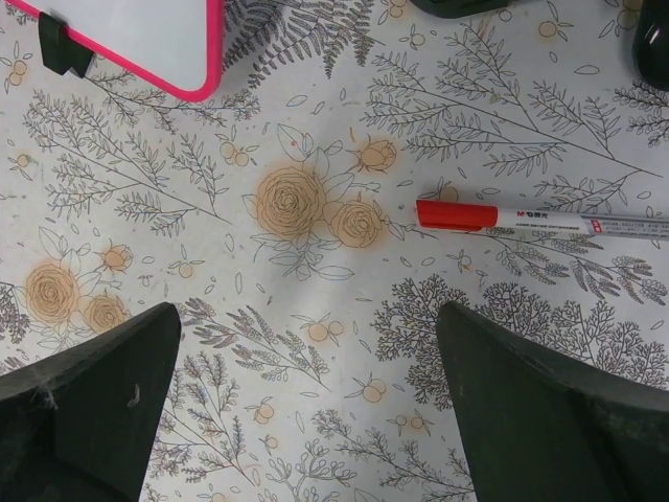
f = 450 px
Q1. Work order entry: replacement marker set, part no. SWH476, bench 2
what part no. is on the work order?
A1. SWH476

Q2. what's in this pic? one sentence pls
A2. A red-capped marker lies on a floral-patterned surface, with part of a pink-edged white board at the top left and two dark gripper fingers at the bottom.

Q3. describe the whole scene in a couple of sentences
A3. A wrist or gripper camera looks at a pale surface printed with flowers and leafy sprigs, with two dark gripper fingers coming in from the bottom. A marker with a red cap lies at the right, and a white board with a pink edge and a black clip-like piece is partly visible at the top left. Some dark, shiny objects are cut off at the top right.

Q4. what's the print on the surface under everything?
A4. Line-drawn leafy sprigs and flowers, with orange-tinted blooms on a pale background.

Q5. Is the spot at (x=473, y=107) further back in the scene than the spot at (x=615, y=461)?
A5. Yes

